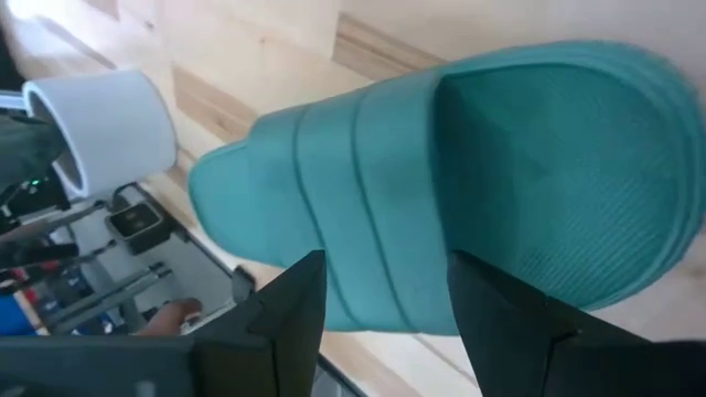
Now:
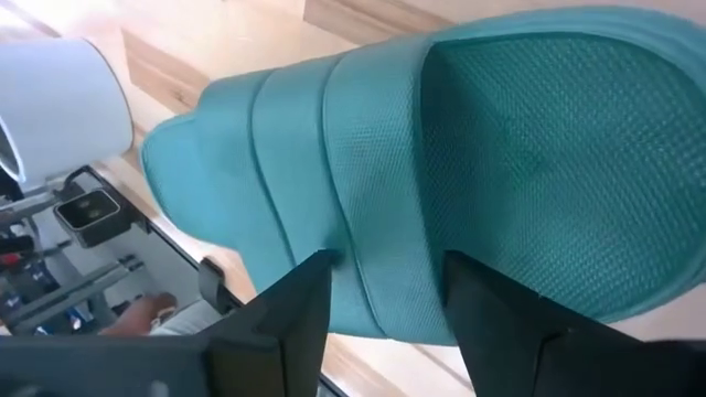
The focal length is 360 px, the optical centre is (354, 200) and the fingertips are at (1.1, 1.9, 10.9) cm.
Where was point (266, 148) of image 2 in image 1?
[308, 170]
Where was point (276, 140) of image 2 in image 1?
[317, 163]
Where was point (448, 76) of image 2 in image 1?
[457, 102]
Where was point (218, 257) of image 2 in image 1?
[251, 265]
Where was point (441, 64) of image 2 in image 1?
[451, 92]
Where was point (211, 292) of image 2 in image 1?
[242, 297]
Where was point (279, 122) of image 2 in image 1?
[319, 149]
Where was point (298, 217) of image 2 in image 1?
[335, 229]
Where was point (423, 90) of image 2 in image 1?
[436, 116]
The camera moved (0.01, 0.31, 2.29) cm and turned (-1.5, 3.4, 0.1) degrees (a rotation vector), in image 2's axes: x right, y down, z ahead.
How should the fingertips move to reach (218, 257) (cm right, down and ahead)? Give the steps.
Match in image 1: (251, 265)
Lens distortion: small
Corrected for the turn = (251, 265) rotated by (1.5, -3.4, -0.1) degrees = (228, 257)
Shift in x = 228 - 218 = 10 px
Pixels from centre = 228 - 354 = -126 px
Depth = (focal length · move right - pixels from centre · move ahead) / shift = (360 · 0.01 - (-126) · 2.29) / 10 = (3.6 - (-288.54)) / 10 = 292.14 / 10 = 29.2 cm
Right of the camera = (x - centre x) · depth / focal length = (218 - 354) · 29.2 / 360 = -11.0 cm
Down from the camera = (y - centre y) · depth / focal length = (257 - 200) · 29.2 / 360 = 4.6 cm
Offset = (right, down, depth) - fingertips = (-11.0, 4.6, 29.2) - (1.1, 1.9, 10.9) = (-12.1, 2.7, 18.3) cm
Would closing now pinch that exact spot? no
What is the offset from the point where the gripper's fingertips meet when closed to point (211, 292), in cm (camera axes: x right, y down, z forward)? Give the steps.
Match in image 1: (242, 297)
Lens distortion: small
Corrected for the turn = (242, 297) rotated by (1.5, -3.4, -0.1) degrees = (219, 289)
Shift in x = 219 - 211 = 8 px, too small to triangulate
Depth by eye ≈ 31.1 cm
Right of the camera ≈ -12.5 cm
Down from the camera ≈ 8.1 cm
Offset = (right, down, depth) - fingertips = (-12.5, 8.1, 31.1) - (1.1, 1.9, 10.9) = (-13.6, 6.2, 20.2) cm
Would closing now pinch that exact spot? no
